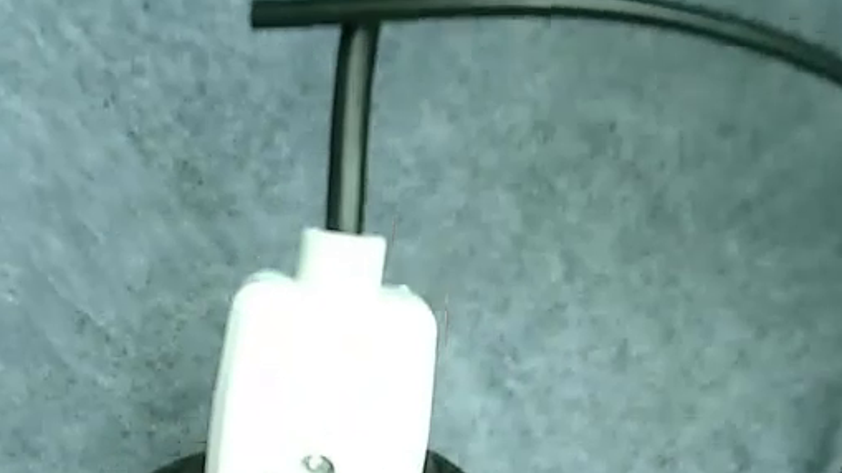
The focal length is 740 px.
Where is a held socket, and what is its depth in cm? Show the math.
Location: (313, 371)
Edge pixels: (210, 416), (427, 440)
Size in pixels = √((427 − 210)² + (440 − 416)²) = 218 px
Real size ≈ 3.3 cm
Distance = focal length × real size ÷ size in pixels = 740 × 3.3 ÷ 218 = 11.2 cm
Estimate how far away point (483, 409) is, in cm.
17.8
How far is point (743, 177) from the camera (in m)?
0.16
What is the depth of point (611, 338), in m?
0.17
